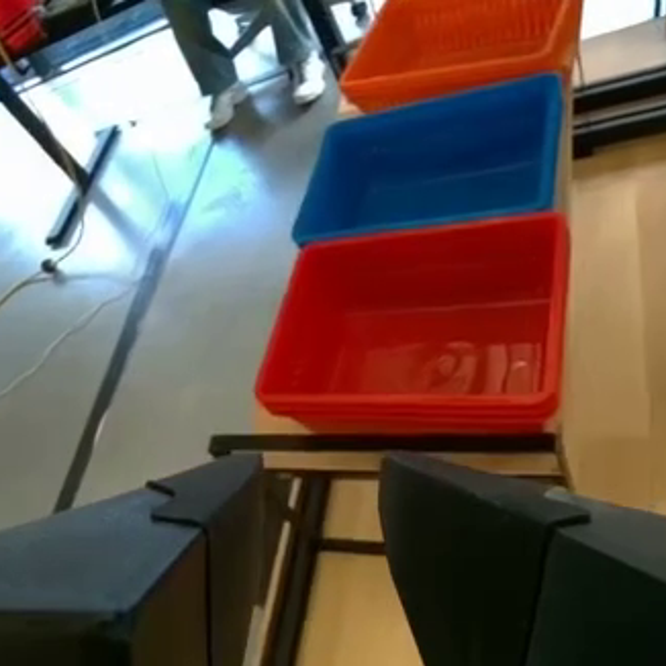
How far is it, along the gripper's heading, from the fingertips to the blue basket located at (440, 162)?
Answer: ~16.1in
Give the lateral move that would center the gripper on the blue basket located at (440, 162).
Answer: Right: 4.7in
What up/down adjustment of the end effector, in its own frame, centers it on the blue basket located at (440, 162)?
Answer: Up: 1.4in
